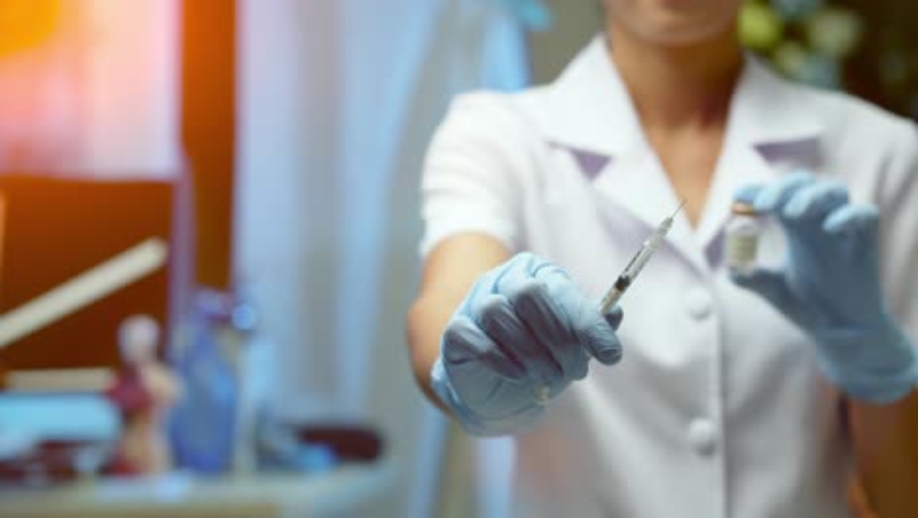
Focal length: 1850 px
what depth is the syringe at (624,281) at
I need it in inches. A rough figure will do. 40 in
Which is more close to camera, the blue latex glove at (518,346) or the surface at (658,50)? the blue latex glove at (518,346)
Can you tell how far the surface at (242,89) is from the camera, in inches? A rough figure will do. 56 in
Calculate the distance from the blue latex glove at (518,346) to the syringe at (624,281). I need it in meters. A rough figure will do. 0.07 m
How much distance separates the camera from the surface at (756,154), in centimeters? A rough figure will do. 123 cm
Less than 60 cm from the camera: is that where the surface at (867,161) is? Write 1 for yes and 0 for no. 0
